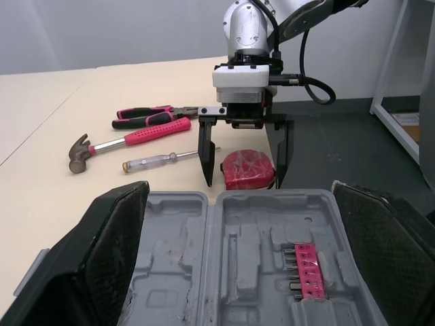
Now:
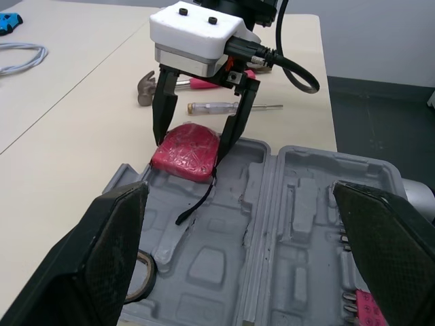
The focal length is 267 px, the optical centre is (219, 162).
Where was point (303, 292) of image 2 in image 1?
out of view
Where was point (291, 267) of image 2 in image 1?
out of view
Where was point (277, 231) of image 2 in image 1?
[220, 294]
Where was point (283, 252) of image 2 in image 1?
[232, 315]
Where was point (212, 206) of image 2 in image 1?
[151, 275]
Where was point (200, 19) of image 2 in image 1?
moved
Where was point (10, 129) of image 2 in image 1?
out of view
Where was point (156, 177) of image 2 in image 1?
hidden
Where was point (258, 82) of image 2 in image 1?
moved
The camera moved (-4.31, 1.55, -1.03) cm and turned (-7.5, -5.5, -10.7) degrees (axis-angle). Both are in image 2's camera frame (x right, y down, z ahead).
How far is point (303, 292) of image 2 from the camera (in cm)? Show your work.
In image 1: out of view, so can't triangulate
Estimated depth ≈ 19.2 cm
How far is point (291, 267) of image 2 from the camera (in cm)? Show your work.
In image 1: out of view, so can't triangulate
Estimated depth ≈ 20.9 cm
